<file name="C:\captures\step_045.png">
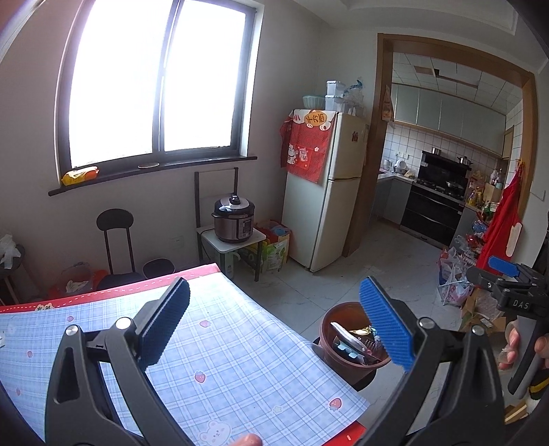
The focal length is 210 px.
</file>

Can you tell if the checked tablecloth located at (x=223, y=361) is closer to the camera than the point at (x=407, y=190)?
yes
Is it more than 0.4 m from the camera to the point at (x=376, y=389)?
yes
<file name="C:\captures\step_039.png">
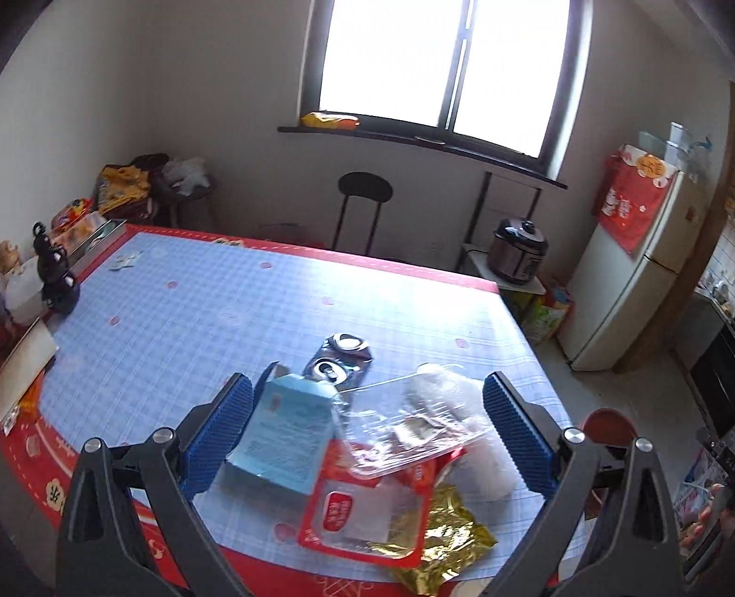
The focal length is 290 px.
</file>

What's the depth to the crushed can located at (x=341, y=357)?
0.45 m
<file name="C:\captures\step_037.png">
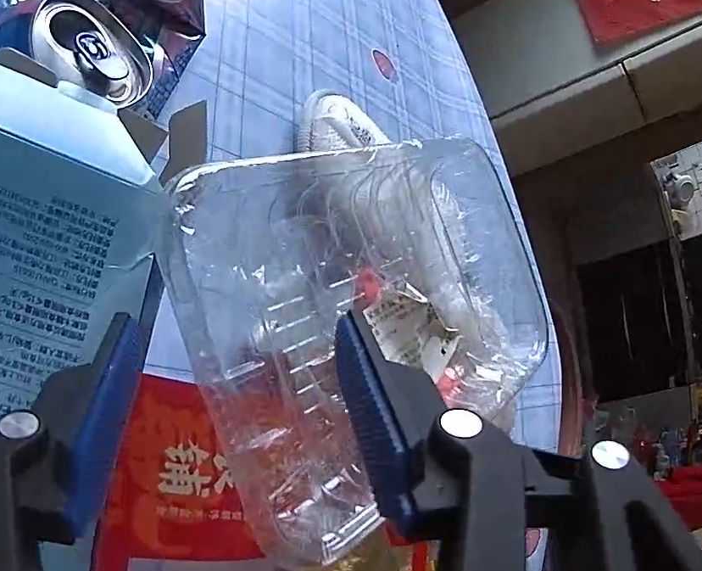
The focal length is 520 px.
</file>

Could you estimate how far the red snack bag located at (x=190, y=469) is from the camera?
0.14 m
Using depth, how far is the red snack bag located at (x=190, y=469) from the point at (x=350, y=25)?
0.32 m
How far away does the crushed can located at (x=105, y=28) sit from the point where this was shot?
0.17 m
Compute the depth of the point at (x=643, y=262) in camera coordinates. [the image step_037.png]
2.98 m
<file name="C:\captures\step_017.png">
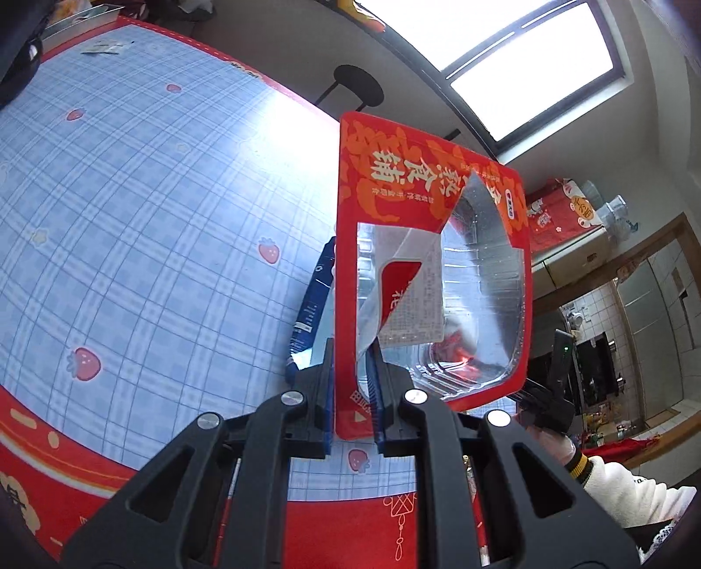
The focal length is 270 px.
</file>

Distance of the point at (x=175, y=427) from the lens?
0.14 m
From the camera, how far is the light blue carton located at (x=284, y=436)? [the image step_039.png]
0.32 m
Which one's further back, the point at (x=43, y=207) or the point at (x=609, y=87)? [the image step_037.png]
the point at (x=609, y=87)
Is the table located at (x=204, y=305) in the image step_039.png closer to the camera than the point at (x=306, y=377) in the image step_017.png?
no
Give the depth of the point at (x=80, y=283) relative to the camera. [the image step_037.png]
0.13 m
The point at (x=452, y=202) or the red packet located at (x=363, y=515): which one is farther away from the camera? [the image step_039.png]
the point at (x=452, y=202)
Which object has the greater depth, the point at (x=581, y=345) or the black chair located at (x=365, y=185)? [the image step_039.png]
the point at (x=581, y=345)
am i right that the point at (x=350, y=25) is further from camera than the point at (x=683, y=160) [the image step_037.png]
no
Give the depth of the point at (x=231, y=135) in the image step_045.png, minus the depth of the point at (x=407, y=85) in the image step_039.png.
0.52 m
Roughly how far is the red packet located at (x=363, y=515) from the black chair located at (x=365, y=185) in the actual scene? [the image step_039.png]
1.18 m
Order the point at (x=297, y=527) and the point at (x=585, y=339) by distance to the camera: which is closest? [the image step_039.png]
the point at (x=297, y=527)
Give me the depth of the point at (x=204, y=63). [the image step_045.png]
1.21 m
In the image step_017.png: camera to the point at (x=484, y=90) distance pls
1.15 m
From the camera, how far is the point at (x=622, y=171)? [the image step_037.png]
2.03 m
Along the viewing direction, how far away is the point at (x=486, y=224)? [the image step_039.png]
1.50 m
